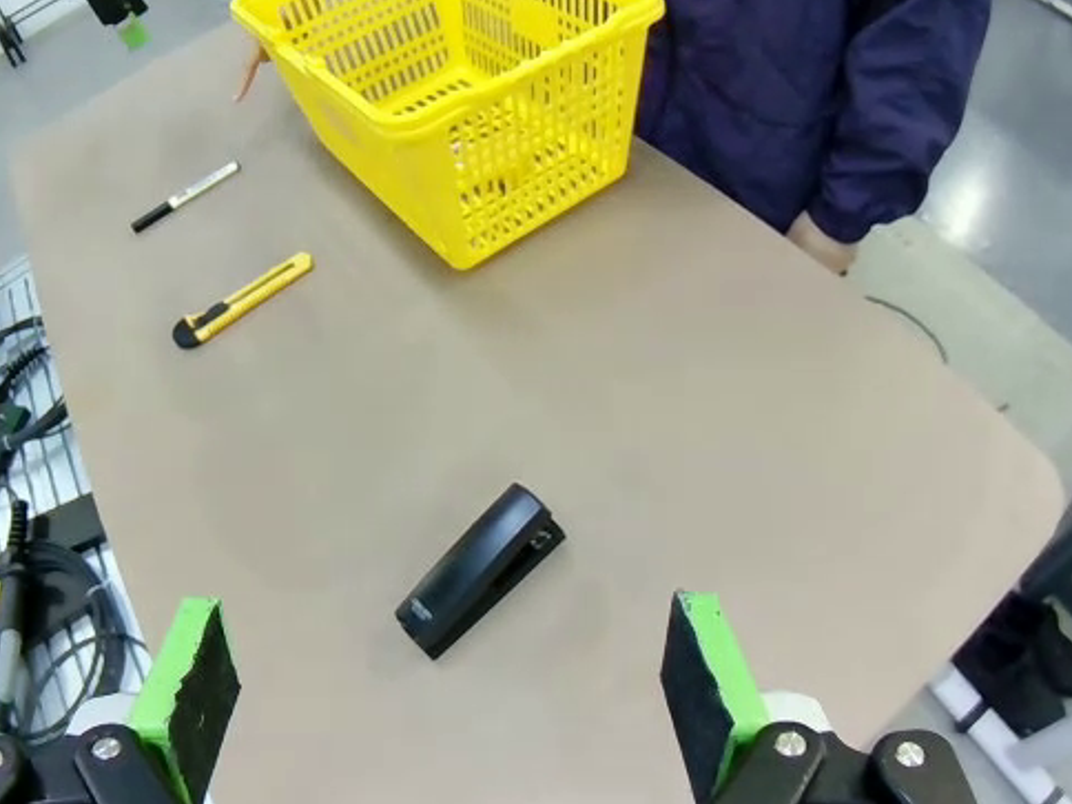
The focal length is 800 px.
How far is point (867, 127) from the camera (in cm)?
61.9
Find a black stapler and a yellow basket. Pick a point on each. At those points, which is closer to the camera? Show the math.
Black stapler: at (517, 532), depth ≈ 47.3 cm
Yellow basket: at (459, 56), depth ≈ 85.6 cm
Comparison: 47.3 < 85.6
Closer: black stapler
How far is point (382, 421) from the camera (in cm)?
60.6
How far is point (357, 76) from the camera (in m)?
0.821
